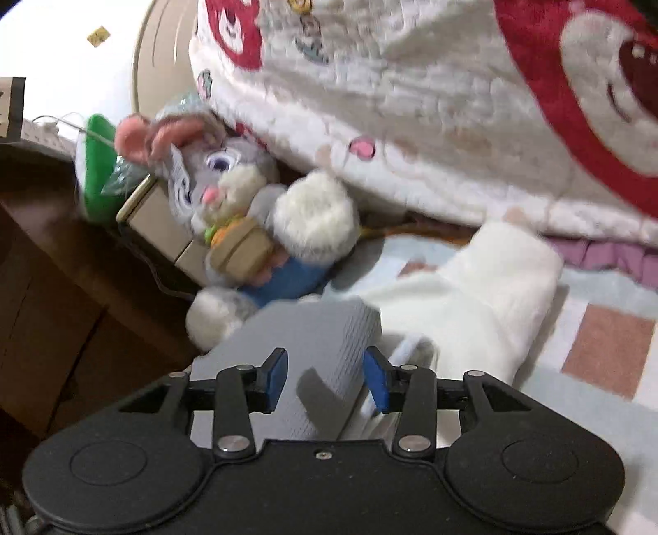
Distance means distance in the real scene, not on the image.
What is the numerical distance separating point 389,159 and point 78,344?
516 mm

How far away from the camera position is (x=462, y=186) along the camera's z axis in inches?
11.86

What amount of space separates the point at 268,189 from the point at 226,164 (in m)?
0.088

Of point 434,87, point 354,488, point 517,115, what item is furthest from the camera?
point 434,87

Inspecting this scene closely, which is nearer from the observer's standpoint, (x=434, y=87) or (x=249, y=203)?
(x=434, y=87)

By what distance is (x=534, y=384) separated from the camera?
0.182 m

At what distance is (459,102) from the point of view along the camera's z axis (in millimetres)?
209

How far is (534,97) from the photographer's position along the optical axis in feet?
0.482

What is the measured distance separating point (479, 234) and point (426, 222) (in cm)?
18.5

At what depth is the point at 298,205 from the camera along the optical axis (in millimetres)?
398

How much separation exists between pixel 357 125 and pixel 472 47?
0.214 metres

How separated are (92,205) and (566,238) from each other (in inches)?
30.05

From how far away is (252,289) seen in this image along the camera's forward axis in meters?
0.456

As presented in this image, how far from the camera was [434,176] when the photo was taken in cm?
32.2

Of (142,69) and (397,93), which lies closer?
(397,93)

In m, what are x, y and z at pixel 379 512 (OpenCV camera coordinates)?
(0.009, 0.037, 0.039)

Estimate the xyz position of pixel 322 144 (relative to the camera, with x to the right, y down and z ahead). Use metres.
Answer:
(-0.002, -0.196, 0.393)

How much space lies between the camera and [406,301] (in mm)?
224

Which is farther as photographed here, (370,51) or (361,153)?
(361,153)

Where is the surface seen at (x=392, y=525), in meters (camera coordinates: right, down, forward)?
(0.011, 0.038, 0.036)

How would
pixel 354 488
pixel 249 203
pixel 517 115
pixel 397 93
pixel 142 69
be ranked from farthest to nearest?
pixel 142 69 > pixel 249 203 > pixel 397 93 > pixel 517 115 > pixel 354 488

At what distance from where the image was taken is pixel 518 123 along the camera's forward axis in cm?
17.9

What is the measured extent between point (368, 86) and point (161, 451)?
0.341 m
